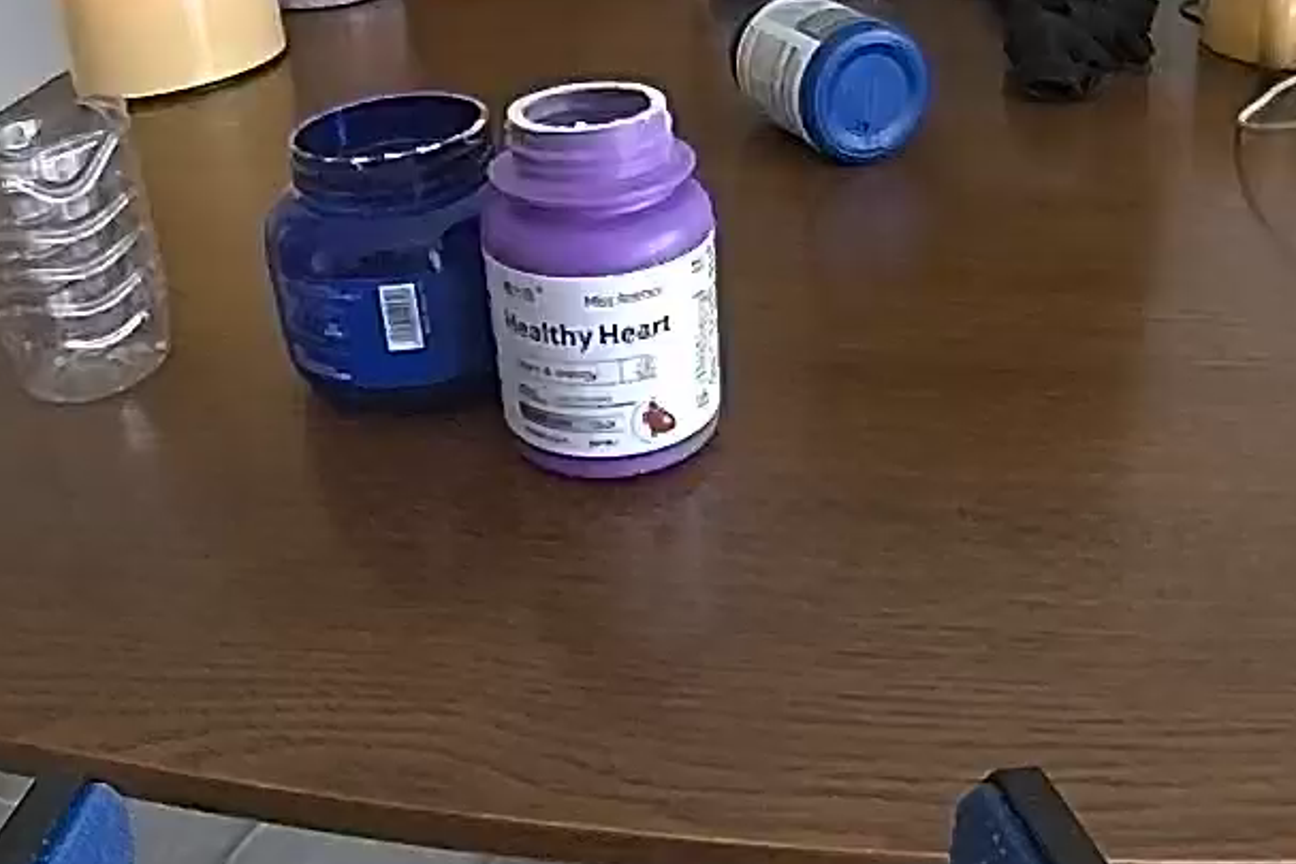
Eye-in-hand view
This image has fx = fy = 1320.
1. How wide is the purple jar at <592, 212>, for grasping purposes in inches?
2.4
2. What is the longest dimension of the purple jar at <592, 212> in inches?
4.3
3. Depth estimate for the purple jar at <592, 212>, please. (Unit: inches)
12.9
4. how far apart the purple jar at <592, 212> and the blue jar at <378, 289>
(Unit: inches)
3.1
